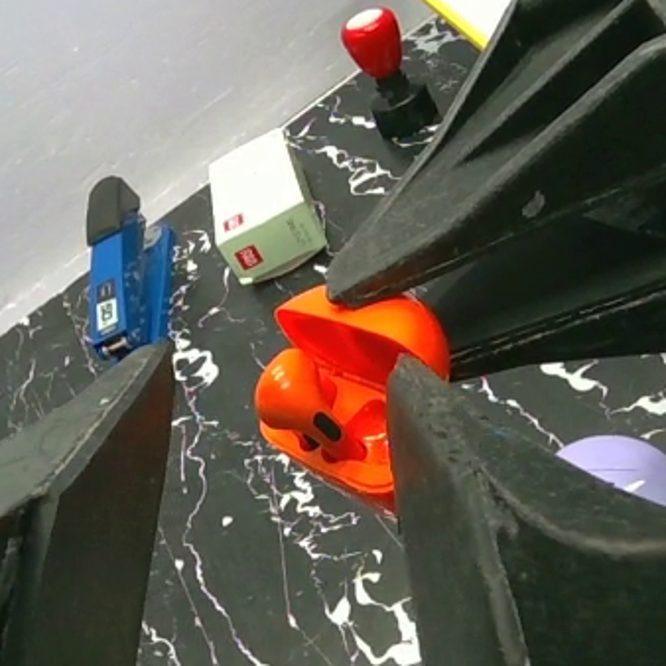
**Which sits in front relative to the camera, the white box at (266, 221) or the red earbud at (296, 393)?**
The red earbud.

**How much jaw opening does the white box at (266, 221) require?**
About 57 millimeters.

**How far does the camera sit from the blue stapler at (131, 255)?**
About 480 millimeters.

